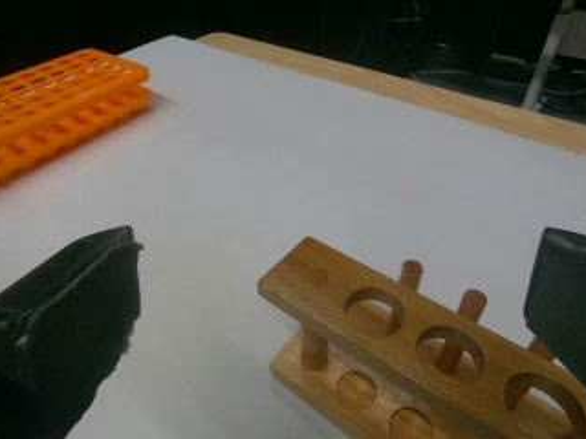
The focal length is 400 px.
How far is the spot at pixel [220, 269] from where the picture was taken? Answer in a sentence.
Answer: The distance between the lens and the spot at pixel [220, 269] is 281 millimeters.
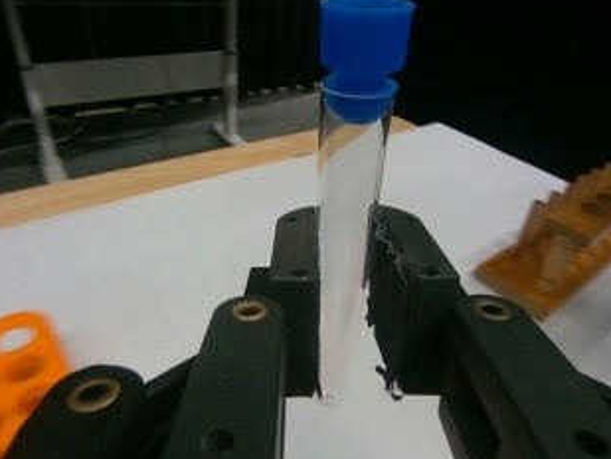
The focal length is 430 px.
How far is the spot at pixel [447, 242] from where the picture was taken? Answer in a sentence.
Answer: The distance between the lens and the spot at pixel [447, 242] is 428 millimeters.
